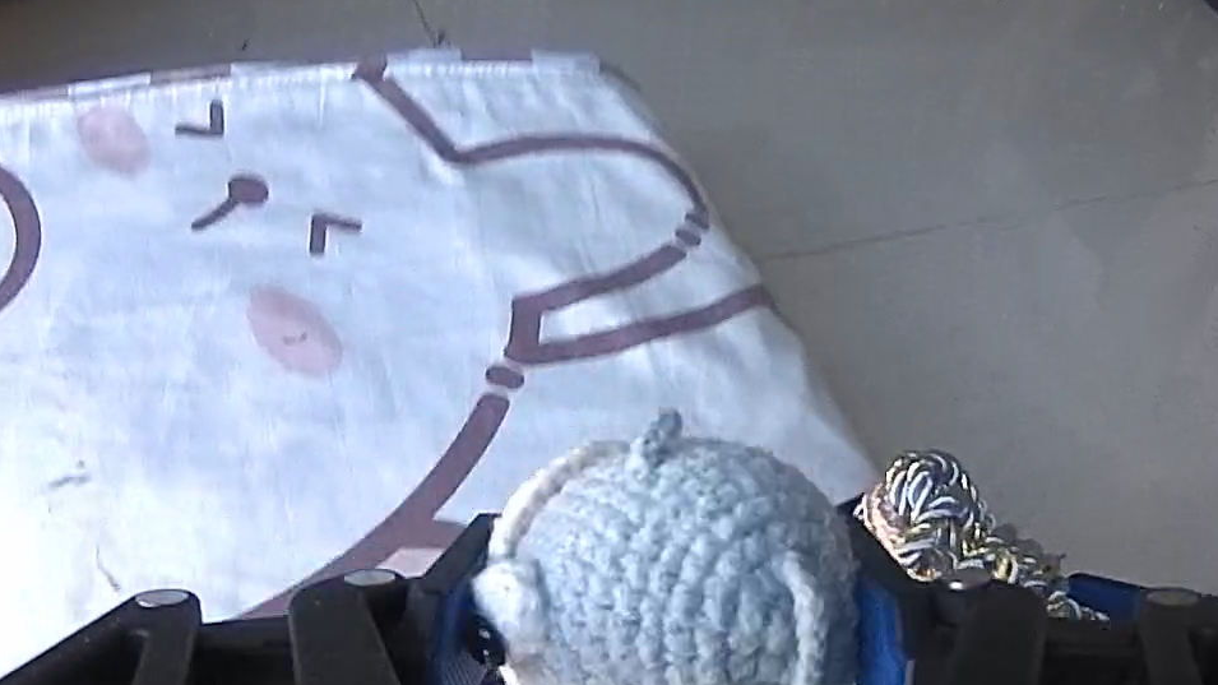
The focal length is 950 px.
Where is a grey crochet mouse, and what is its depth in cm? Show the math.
Position in the image: (667, 586)
Opposite edges: (506, 651), (852, 584)
Apparent size = √((852 - 506)² + (651 - 584)²) = 352 px
True size ≈ 4.5 cm
Depth = focal length × true size / apparent size = 950 × 4.5 / 352 = 12.1 cm
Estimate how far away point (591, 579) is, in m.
0.114
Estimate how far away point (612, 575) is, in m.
0.114
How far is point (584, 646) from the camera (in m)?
0.111
